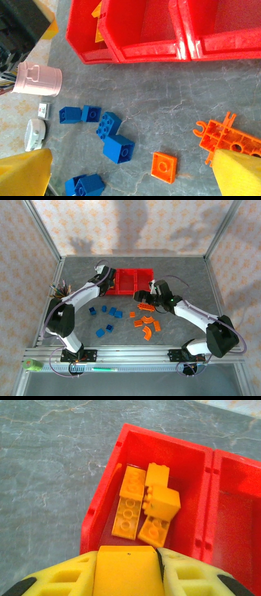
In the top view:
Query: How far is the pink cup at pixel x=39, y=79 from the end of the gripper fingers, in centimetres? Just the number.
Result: 43.1
